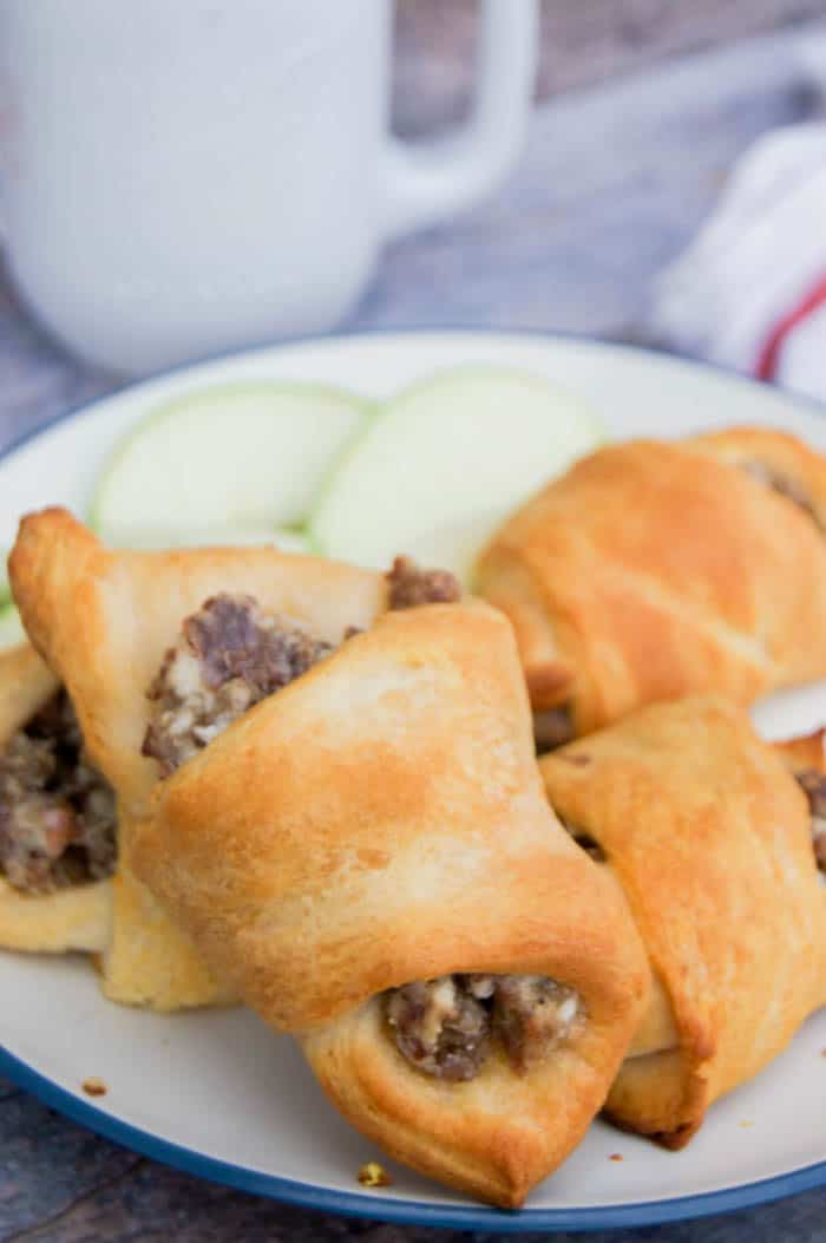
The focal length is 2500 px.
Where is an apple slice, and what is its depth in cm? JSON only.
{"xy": [448, 466], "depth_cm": 52.0}
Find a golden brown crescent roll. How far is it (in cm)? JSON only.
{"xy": [407, 900], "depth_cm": 36.9}
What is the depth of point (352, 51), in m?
0.548
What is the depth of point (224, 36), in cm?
52.2
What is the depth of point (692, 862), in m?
0.397
